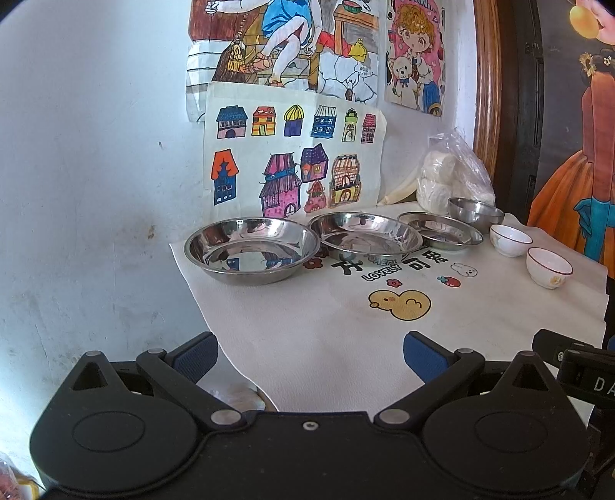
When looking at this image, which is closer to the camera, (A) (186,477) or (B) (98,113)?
(A) (186,477)

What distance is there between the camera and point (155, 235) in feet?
1.207

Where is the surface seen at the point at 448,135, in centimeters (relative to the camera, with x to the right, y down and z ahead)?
(31.9, -29.8, 55.8)

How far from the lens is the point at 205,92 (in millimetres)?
324

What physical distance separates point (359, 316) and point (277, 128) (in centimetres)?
31.7

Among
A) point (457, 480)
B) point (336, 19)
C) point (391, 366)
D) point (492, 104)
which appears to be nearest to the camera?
point (457, 480)

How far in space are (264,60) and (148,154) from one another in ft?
0.723

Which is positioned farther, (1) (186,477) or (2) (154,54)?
(2) (154,54)

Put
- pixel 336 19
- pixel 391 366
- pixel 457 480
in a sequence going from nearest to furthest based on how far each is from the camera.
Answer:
pixel 457 480 < pixel 391 366 < pixel 336 19

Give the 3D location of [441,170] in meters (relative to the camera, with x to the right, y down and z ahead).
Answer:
(0.288, -0.208, 0.559)

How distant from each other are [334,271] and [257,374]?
18.0 cm

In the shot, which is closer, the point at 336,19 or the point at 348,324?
the point at 348,324

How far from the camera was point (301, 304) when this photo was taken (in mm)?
285

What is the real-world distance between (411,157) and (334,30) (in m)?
0.359

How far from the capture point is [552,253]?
352mm

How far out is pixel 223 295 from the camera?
0.957 feet

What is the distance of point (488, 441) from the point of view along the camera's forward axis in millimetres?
43

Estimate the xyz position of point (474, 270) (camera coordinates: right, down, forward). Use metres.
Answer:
(0.240, 0.006, 0.369)

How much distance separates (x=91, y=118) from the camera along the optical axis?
0.248 meters

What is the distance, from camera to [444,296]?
1.008ft

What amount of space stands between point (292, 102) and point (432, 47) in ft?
1.554

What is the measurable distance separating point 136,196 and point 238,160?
0.525ft

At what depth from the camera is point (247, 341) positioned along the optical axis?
0.234 m
